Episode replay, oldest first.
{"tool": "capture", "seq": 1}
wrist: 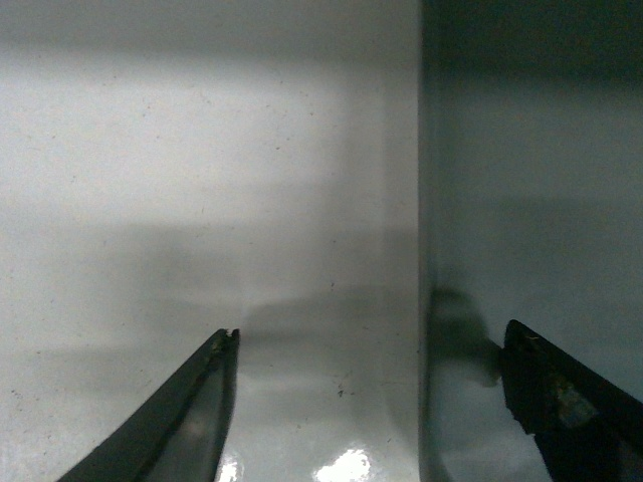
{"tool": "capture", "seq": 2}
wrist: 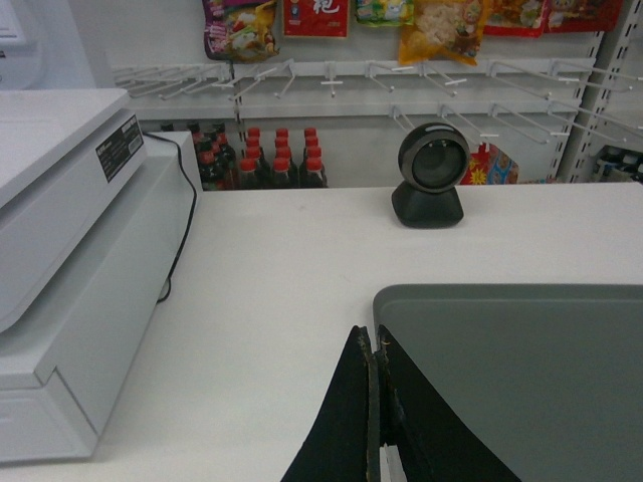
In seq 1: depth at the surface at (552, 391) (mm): 81
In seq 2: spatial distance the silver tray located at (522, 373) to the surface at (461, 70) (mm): 818
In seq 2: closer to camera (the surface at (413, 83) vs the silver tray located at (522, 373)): silver tray located at (522, 373)
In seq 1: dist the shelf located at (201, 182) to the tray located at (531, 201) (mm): 89
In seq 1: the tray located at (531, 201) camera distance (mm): 110
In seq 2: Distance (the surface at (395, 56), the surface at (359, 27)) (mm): 107
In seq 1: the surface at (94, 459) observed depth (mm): 62
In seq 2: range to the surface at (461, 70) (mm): 956
